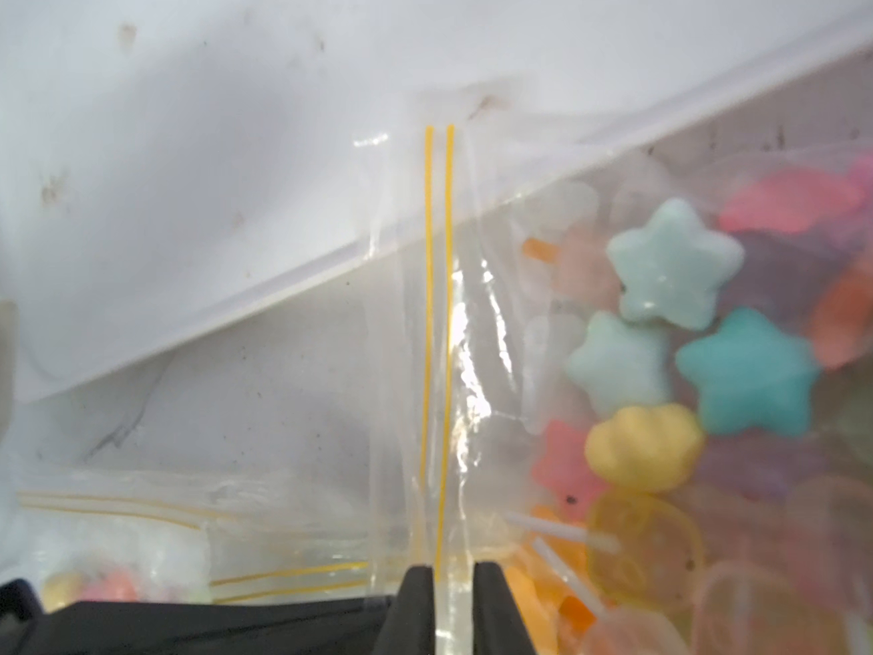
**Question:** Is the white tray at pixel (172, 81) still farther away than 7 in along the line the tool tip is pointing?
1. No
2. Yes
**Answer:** 1

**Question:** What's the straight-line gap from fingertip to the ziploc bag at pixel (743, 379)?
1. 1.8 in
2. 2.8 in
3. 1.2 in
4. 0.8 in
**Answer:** 2

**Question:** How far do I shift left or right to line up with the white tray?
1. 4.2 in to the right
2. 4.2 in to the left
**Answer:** 2

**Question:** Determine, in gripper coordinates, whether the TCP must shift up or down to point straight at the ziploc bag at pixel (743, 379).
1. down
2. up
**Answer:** 2

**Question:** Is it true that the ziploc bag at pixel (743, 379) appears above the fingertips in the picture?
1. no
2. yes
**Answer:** 2

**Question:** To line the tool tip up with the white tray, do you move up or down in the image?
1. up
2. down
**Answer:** 1

